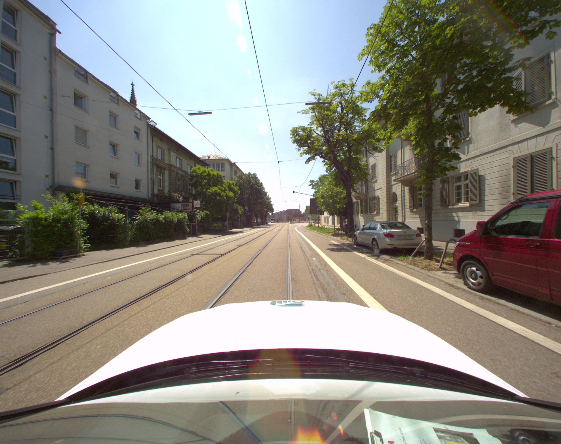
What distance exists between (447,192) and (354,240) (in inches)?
229

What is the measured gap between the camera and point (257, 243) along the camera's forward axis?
15.2 metres

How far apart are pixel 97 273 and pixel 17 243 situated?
20.6ft

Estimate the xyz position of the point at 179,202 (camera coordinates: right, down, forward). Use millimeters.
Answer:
(-12523, -2191, 25141)

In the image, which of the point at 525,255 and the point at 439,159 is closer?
the point at 525,255

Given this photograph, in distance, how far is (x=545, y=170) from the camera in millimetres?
7477

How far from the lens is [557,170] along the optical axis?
7.17m

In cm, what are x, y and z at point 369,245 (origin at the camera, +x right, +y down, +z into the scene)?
(429, 121, 1056)

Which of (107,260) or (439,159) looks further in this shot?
(107,260)

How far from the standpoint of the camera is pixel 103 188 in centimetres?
1923

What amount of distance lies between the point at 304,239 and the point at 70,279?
14.4 m

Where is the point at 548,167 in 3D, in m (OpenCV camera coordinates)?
(9.27, -1.82, 7.35)

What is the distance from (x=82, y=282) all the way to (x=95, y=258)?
6.09 meters

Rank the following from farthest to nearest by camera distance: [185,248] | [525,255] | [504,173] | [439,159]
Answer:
1. [185,248]
2. [504,173]
3. [439,159]
4. [525,255]

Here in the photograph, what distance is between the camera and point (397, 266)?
7155mm

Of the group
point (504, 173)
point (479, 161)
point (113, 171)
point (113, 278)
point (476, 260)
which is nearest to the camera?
point (476, 260)

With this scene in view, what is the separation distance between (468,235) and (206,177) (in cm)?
3234

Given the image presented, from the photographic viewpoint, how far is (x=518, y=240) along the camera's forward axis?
3601 millimetres

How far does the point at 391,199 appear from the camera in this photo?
1889 centimetres

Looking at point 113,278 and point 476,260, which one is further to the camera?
point 113,278

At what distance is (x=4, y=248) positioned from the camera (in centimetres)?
820

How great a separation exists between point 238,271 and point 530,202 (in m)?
6.70

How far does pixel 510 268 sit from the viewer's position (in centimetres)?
376
